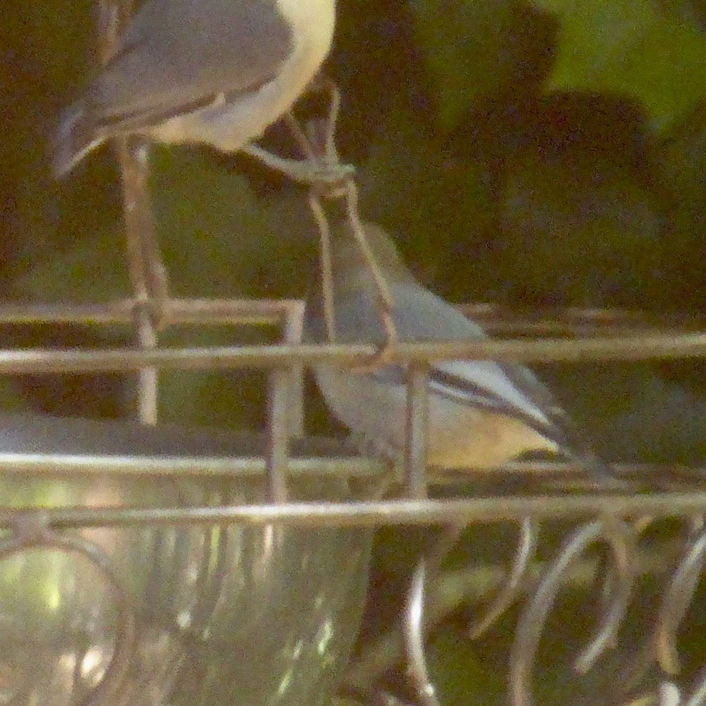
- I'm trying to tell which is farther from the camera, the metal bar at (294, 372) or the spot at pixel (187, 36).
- The metal bar at (294, 372) is deeper.
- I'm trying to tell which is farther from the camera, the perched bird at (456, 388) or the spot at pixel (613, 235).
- The spot at pixel (613, 235) is deeper.
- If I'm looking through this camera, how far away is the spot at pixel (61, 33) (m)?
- The camera is 0.616 metres from the spot at pixel (61, 33).
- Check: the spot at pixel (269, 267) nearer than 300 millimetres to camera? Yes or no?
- No.
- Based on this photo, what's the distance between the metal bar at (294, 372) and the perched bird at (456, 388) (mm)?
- approx 49 millimetres
